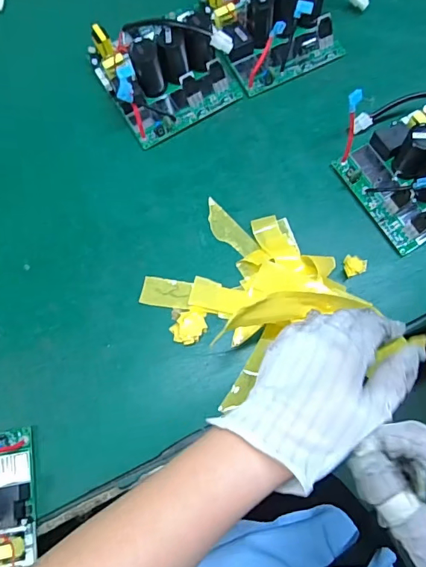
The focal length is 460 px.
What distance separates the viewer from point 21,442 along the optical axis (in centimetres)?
40.8

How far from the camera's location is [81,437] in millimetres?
411

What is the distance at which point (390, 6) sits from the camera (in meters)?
0.533

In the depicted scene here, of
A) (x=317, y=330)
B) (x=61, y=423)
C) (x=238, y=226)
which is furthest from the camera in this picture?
(x=238, y=226)

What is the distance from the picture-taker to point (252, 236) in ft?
1.496

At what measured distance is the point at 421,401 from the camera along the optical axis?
108.6cm

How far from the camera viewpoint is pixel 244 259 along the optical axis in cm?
44.5

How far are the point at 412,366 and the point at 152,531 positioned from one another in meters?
0.187

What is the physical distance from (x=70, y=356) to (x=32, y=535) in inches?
6.01

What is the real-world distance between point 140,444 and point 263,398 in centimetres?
17.6

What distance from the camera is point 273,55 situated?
19.92 inches

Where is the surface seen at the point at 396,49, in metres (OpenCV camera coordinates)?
(0.209, -0.265, 0.518)

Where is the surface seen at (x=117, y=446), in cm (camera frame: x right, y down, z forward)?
(-8.5, 14.7, 40.9)

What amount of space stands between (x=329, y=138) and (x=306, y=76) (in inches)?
3.11

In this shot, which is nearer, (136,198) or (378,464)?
(378,464)

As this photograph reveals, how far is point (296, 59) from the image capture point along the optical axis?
51.2 cm

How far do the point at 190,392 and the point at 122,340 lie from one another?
0.082m

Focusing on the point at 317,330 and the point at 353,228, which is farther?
the point at 353,228

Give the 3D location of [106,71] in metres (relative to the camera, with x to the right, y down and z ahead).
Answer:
(-0.113, -0.227, 0.512)

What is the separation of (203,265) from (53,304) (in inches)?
5.91

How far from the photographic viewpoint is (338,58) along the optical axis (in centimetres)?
51.3

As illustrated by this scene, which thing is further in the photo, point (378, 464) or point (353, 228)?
point (353, 228)

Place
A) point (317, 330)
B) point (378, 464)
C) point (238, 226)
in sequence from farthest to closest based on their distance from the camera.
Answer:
point (238, 226), point (317, 330), point (378, 464)
